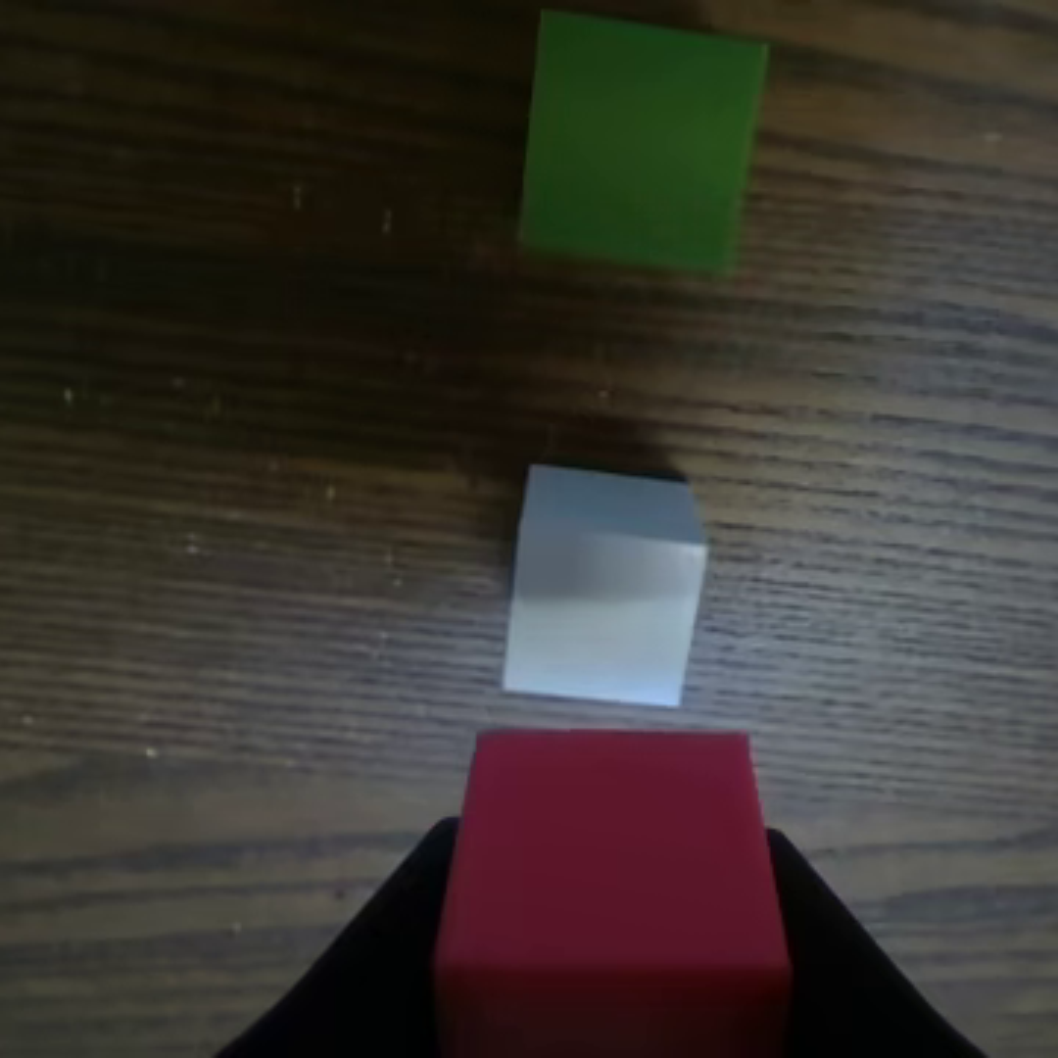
How wide is the grey cube at (612, 548), so I know how far to open the claw? In cm, please.
2.6 cm
Which has the larger depth value, the grey cube at (612, 548) or the green cube at (648, 92)?
The grey cube
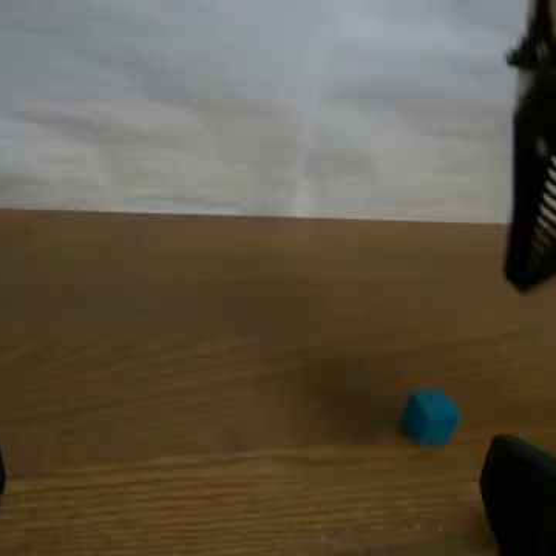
How wide is the blue cube, so I know how far to open the claw? In cm, please.
3.9 cm
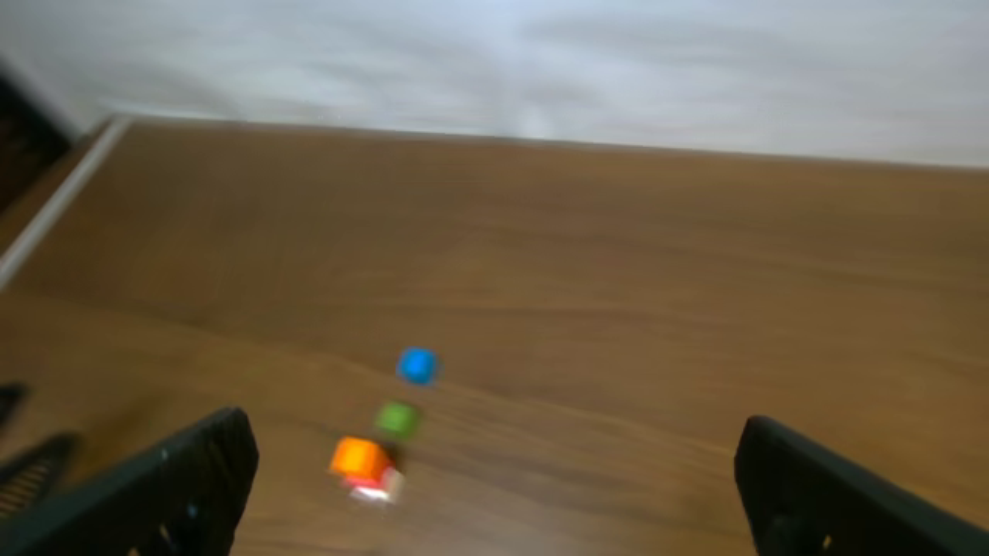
How wide is the orange cube at (362, 462), so I know how far to open the claw? In cm, please.
4.7 cm
